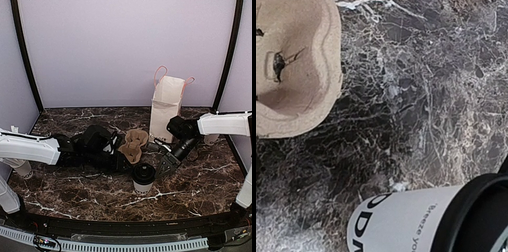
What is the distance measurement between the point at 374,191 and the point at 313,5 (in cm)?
14.1

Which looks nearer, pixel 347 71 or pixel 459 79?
pixel 347 71

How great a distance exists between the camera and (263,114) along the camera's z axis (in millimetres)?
133

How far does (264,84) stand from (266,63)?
1.4 centimetres

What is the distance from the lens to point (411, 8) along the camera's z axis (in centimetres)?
26.4

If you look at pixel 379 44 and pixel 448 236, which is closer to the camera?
pixel 448 236

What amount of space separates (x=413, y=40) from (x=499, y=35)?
0.572 feet

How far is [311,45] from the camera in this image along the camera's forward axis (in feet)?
0.513

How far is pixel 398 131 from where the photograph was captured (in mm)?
233

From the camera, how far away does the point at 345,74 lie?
212 millimetres

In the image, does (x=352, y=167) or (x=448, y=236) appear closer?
(x=448, y=236)

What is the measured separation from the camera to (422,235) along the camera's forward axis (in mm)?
116

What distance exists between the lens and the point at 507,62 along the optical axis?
0.359 m

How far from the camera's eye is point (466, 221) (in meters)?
0.107

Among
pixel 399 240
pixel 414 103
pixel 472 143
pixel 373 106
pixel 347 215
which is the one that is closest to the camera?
pixel 399 240

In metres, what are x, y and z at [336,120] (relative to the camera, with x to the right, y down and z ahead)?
(-0.033, -0.004, 0.203)

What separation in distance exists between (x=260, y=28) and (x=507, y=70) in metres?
0.317

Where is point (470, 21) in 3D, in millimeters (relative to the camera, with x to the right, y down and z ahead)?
(107, -133, 321)

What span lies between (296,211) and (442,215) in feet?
0.343

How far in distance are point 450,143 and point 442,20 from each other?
137 mm

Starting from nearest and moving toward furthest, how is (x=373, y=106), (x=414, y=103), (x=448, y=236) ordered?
(x=448, y=236), (x=373, y=106), (x=414, y=103)

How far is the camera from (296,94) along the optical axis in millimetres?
166

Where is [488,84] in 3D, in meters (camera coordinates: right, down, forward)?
(0.128, -0.052, 0.320)
